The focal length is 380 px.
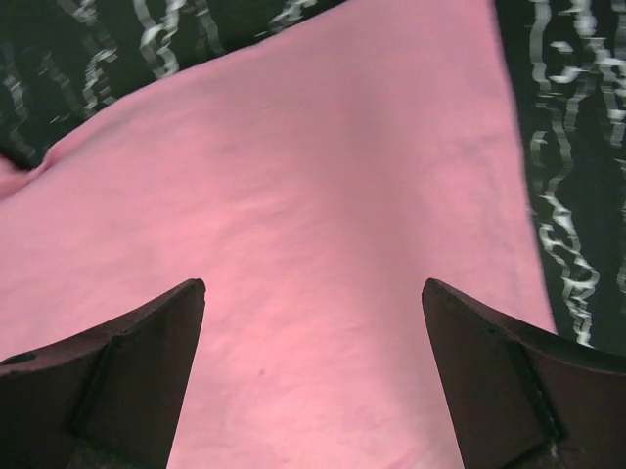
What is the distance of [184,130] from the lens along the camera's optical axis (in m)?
0.312

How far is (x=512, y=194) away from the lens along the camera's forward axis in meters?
0.310

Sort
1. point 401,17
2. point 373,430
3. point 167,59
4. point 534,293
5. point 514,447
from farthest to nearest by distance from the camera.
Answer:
point 373,430
point 534,293
point 167,59
point 401,17
point 514,447

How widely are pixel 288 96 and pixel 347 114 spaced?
49mm

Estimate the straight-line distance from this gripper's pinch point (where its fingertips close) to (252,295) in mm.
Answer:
214

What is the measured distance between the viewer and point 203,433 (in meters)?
0.407

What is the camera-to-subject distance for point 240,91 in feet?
0.982

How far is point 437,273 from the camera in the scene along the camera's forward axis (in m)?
0.334

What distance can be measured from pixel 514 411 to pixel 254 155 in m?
0.272

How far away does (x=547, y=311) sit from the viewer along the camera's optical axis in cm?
33.8

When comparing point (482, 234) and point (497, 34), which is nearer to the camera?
point (497, 34)

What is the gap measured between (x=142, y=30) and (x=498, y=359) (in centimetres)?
33.0

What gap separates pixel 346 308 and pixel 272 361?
9.3cm

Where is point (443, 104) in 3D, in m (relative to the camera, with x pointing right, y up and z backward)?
(0.097, 0.103, -0.292)

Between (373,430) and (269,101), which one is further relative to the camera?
(373,430)

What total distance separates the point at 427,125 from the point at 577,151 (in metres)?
0.120

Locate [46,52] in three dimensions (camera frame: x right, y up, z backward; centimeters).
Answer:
(-21.6, 14.9, -30.3)

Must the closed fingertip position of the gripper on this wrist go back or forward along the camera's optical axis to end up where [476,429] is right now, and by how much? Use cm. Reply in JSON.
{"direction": "back", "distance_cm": 4.9}

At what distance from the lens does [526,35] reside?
0.906 feet

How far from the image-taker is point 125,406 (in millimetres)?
88

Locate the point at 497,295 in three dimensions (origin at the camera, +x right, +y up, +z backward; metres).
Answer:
(0.159, -0.050, -0.336)

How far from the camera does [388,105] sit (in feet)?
0.965

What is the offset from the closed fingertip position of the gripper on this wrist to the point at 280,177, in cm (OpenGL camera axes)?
(-2.9, 7.0, -16.9)

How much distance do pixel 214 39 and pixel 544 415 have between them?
12.32 inches

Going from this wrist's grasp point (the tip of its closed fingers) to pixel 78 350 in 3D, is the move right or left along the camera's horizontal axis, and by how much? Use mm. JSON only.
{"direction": "left", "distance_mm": 49}

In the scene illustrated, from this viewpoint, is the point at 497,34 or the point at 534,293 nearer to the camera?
the point at 497,34

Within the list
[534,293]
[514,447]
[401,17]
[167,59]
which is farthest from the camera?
[534,293]
